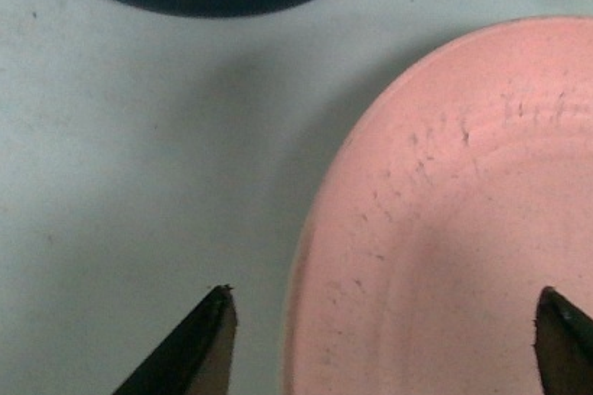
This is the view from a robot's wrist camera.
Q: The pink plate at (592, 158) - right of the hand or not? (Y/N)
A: Y.
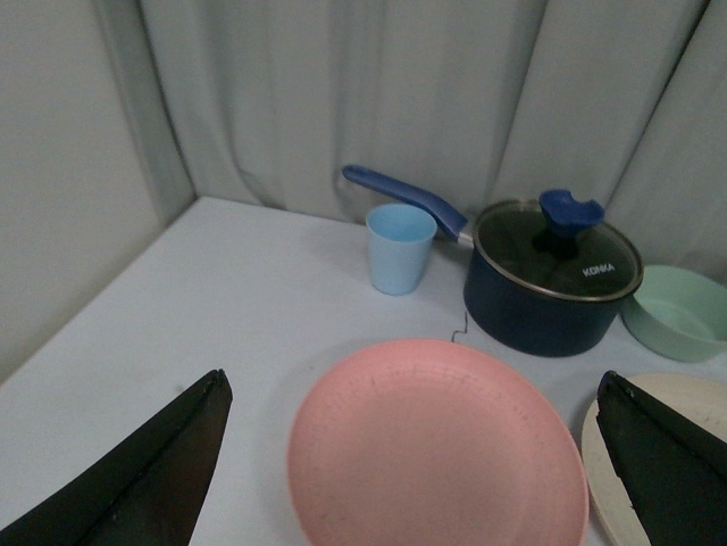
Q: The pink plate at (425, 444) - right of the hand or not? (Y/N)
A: Y.
